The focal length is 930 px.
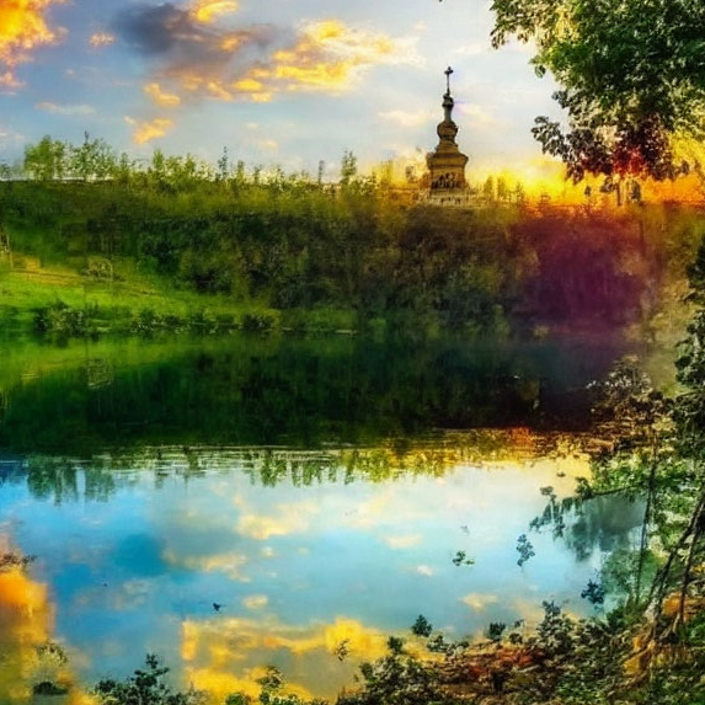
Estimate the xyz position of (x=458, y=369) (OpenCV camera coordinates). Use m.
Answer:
(6.64, 1.08, 58.10)

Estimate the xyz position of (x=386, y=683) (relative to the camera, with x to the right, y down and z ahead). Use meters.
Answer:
(0.39, 3.77, 10.62)

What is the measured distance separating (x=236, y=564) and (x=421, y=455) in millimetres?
11704

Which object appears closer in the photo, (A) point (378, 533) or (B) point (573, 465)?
(A) point (378, 533)

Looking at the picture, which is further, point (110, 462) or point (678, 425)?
point (110, 462)

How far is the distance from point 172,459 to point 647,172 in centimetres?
1567

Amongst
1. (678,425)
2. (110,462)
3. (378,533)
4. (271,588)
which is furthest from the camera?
(110,462)

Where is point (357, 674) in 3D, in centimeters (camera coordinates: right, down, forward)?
(6, 391, 1132)

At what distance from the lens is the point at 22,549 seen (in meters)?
17.3

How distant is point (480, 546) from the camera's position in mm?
16963

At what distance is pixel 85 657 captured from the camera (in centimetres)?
1216

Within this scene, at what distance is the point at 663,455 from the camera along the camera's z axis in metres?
12.3

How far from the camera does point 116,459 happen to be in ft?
87.7

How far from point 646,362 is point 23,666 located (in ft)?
163

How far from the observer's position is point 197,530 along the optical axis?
60.9ft

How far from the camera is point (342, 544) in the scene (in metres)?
17.5

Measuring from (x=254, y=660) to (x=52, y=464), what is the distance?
15.4 meters

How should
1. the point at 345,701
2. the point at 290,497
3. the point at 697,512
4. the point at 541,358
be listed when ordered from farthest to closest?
the point at 541,358 → the point at 290,497 → the point at 345,701 → the point at 697,512

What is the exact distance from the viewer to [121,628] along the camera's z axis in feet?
43.4

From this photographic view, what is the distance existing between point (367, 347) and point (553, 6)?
61.3 meters

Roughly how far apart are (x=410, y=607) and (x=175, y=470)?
12414 millimetres

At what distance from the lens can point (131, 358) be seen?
6148 centimetres

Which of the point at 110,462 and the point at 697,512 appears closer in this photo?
the point at 697,512
